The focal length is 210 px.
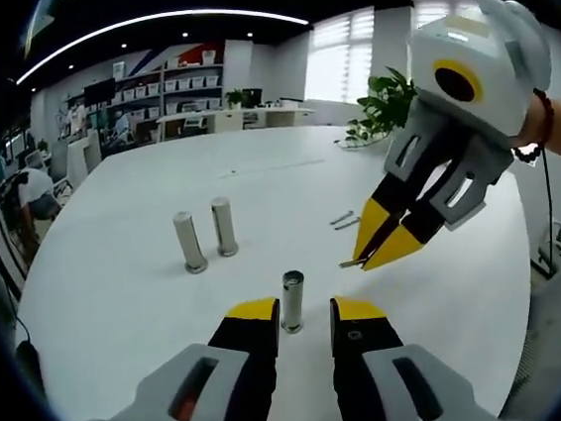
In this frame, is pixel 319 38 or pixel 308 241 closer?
pixel 308 241

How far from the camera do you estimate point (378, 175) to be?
18.73 inches

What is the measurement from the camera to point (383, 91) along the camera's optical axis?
0.684 m

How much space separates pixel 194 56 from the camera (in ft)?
12.457

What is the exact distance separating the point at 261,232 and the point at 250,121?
4368mm

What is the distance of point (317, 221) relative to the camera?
11.74 inches

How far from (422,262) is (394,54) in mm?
3017

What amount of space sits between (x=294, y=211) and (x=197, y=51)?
561.8 cm

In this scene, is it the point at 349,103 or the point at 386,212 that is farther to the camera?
the point at 349,103

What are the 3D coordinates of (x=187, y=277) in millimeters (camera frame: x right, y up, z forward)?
(-100, -72, 201)

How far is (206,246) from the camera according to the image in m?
0.248

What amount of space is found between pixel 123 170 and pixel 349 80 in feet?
11.467

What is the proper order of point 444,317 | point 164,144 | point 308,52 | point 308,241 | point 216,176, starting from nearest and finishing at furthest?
point 444,317
point 308,241
point 216,176
point 164,144
point 308,52

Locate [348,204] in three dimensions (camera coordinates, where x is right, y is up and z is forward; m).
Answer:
(0.115, 0.010, 0.343)

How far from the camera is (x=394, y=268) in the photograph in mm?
210

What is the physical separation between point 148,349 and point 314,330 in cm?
14.7

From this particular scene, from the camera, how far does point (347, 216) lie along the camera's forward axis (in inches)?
12.25

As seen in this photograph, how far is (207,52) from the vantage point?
12.412ft

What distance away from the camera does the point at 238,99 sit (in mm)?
2995

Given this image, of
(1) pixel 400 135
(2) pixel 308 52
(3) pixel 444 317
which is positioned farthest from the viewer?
(2) pixel 308 52

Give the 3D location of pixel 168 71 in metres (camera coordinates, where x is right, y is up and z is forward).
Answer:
(-2.734, 3.185, 3.589)

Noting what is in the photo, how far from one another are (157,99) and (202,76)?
1.206 meters

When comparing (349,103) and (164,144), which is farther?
(349,103)
